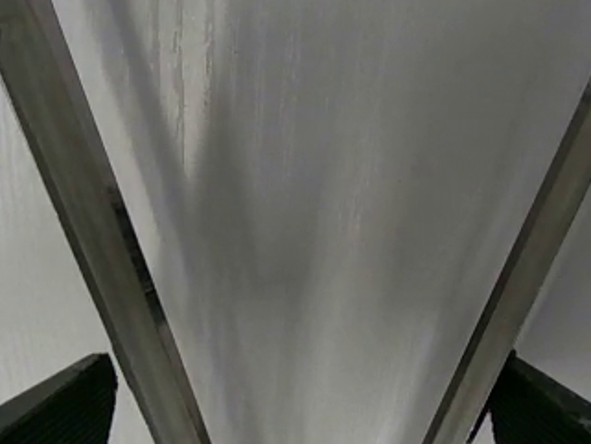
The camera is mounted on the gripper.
Relative to the camera, the point at [547, 203] sits at a depth of 13cm.
The picture puts the point at [485, 67] at a depth of 12cm.
Depth comparison of the point at [490, 50] and the point at [293, 266]: the farther is the point at [293, 266].
